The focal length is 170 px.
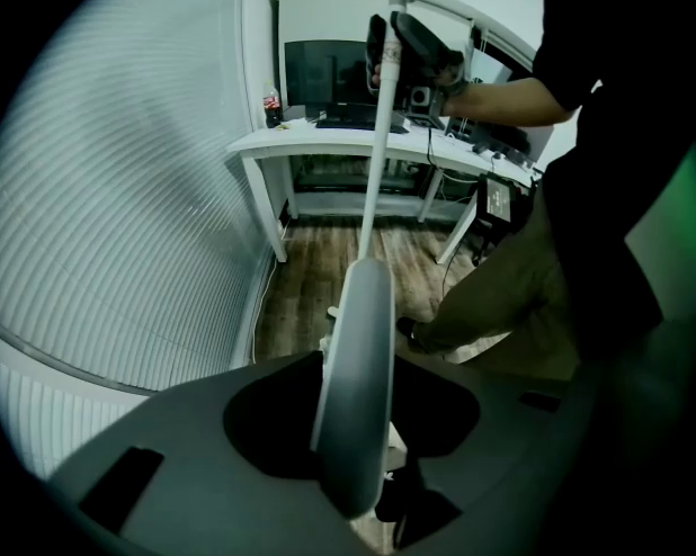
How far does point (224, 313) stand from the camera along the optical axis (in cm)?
63.9

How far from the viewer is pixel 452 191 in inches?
59.13

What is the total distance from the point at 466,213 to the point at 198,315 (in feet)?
4.404

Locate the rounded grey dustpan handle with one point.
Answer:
(354, 383)

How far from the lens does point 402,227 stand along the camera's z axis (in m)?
1.339

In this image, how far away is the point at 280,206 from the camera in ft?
3.914

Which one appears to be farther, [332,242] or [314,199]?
[314,199]

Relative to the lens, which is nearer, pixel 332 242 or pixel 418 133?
pixel 418 133

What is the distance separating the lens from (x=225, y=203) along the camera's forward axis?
590 millimetres

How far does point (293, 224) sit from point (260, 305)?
2.320ft

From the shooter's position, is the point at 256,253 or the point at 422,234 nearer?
the point at 256,253

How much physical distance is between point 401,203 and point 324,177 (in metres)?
0.822

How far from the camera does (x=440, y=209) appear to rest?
1.397 metres

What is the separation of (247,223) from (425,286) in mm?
1112

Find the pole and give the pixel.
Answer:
[378,136]

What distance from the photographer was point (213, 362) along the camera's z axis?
536 millimetres

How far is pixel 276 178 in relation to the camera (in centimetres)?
102.8

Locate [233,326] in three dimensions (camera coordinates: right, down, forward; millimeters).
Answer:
(-540, 235, 702)

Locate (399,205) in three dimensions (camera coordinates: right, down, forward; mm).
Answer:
(440, -624, 1346)
